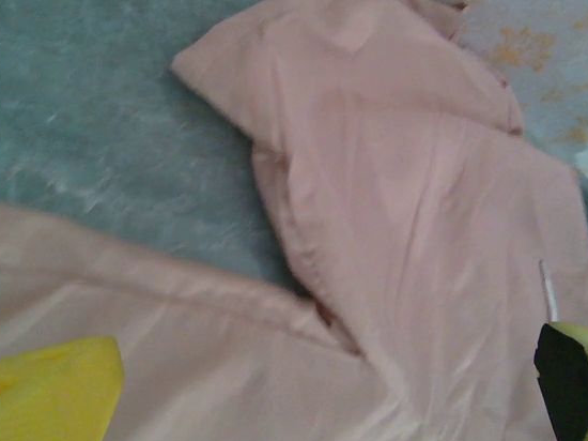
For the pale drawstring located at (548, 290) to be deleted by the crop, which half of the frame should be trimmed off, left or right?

right

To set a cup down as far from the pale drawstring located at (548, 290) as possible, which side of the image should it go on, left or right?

left

